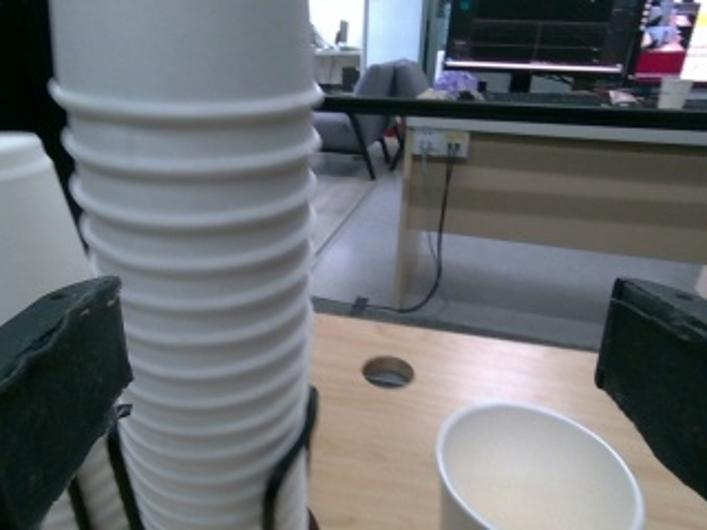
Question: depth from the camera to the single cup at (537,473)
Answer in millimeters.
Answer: 266 mm

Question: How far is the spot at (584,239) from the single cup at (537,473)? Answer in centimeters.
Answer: 144.8 cm

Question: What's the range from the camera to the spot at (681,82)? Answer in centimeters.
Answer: 142.2 cm

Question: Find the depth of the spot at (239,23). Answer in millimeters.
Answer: 129 mm

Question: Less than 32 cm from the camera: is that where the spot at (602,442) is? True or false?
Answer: true

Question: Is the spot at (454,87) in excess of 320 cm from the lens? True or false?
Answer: false

